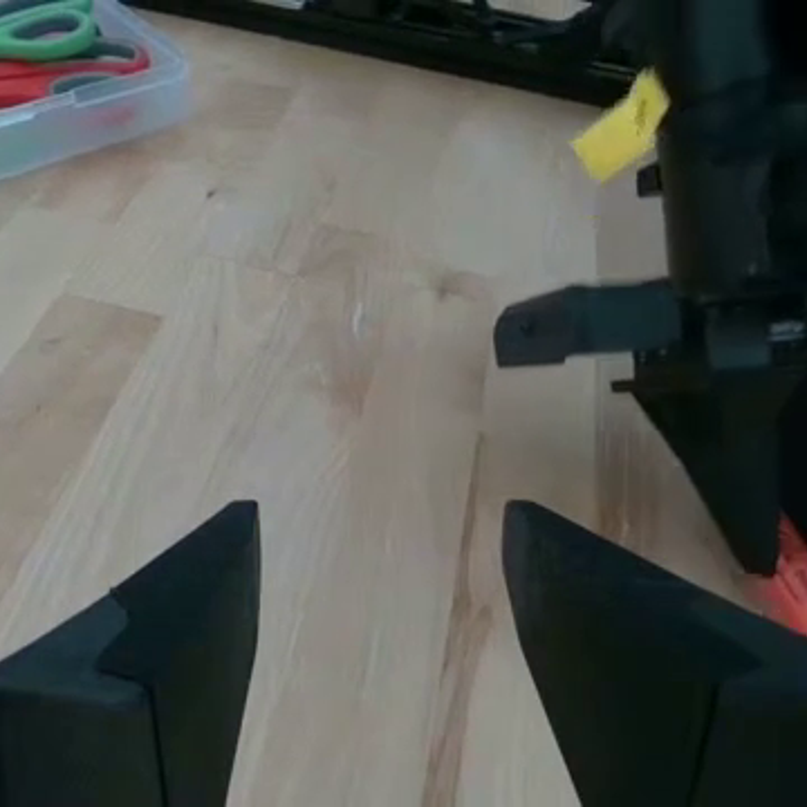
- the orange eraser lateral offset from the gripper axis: Right: 14.8 cm
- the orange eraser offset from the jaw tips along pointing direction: 10.7 cm
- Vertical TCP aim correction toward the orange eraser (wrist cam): Down
